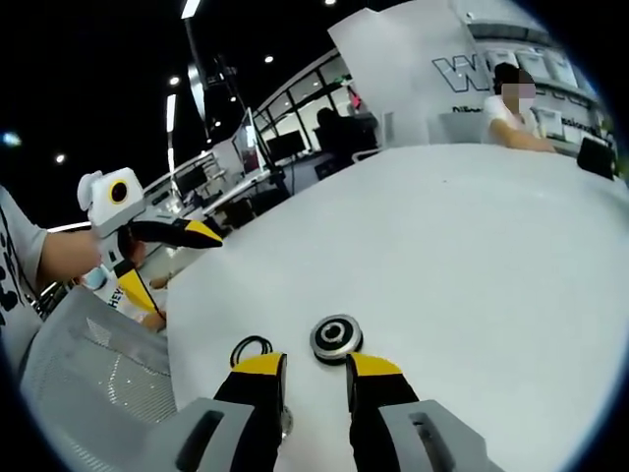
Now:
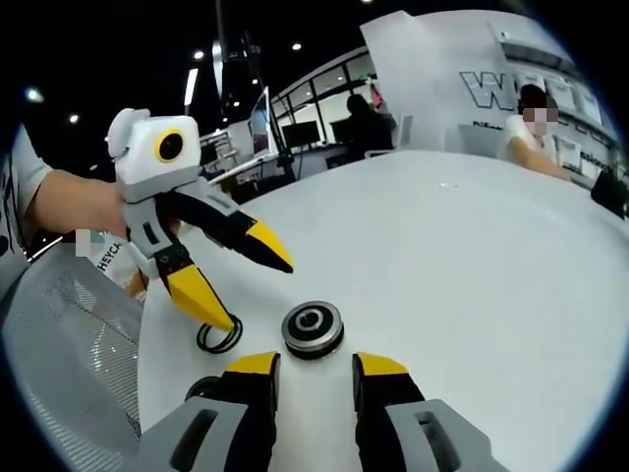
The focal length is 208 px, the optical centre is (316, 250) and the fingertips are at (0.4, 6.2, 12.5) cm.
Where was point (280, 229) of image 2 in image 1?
[281, 247]
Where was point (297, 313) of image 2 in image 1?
[321, 327]
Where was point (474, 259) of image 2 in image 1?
[469, 252]
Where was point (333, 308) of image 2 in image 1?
[352, 319]
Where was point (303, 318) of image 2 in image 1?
[327, 331]
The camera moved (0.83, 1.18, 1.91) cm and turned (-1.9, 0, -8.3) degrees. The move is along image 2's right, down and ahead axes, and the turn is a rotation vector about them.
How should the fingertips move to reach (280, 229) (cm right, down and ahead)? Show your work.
Same point in image 1: (281, 247)
Lens distortion: small
With the camera's turn undone = (281, 247) rotated by (1.9, 0, 8.3) degrees = (282, 235)
Disparity in y = 235 - 229 = 6 px, too small to triangulate
Estimated depth ≈ 33.5 cm
Right of the camera = (x - centre x) × depth / focal length = (280 - 316) × 33.5 / 208 = -5.8 cm
Down from the camera = (y - centre y) × depth / focal length = (229 - 250) × 33.5 / 208 = -3.4 cm
From the fingertips = (right, down, depth) - fingertips = (-5.8, -3.4, 33.5) - (0.4, 6.2, 12.5) = (-6.2, -9.6, 21.0) cm
Between the fingers? no
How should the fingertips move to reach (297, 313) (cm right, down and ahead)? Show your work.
Same point in image 1: (321, 327)
Lens distortion: small
With the camera's turn undone = (321, 327) rotated by (1.9, 0, 8.3) degrees = (310, 319)
Disparity in x = 310 - 297 = 13 px
Pixels from centre = 310 - 316 = -6 px
Depth = (focal length × move right - pixels from centre × move ahead) / disparity = (208 × 0.83 - (-6) × 1.91) / 13 = (172.64 - (-11.46)) / 13 = 184.1 / 13 = 14.2 cm
Right of the camera = (x - centre x) × depth / focal length = (297 - 316) × 14.2 / 208 = -1.3 cm
Down from the camera = (y - centre y) × depth / focal length = (313 - 250) × 14.2 / 208 = 4.3 cm
From the fingertips = (right, down, depth) - fingertips = (-1.3, 4.3, 14.2) - (0.4, 6.2, 12.5) = (-1.7, -1.9, 1.7) cm
Between the fingers? no
